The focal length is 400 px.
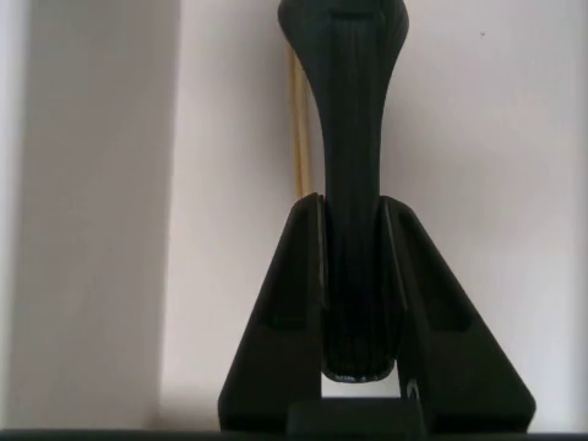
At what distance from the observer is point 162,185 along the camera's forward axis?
31.2 centimetres

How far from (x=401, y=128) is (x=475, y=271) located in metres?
0.122

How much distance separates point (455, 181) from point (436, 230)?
0.040 meters

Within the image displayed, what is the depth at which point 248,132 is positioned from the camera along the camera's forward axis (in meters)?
0.322

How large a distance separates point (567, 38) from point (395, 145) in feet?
0.469

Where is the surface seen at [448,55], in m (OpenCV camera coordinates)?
(0.118, -0.125, 0.296)

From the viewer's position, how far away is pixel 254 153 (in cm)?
32.2

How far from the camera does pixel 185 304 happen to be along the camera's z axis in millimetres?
323

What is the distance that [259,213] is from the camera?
320 mm

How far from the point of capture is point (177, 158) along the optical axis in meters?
0.325

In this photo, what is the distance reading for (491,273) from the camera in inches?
11.24

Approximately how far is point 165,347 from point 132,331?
0.146ft

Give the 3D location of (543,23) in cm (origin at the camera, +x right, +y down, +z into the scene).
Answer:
(18.1, -14.3, 27.6)

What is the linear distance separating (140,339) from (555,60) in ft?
1.191

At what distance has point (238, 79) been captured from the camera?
319 millimetres

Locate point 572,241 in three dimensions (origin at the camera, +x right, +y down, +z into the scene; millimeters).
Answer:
(199, 15, 272)

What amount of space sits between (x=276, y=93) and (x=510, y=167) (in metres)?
0.188

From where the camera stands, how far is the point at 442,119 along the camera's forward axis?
0.977 feet
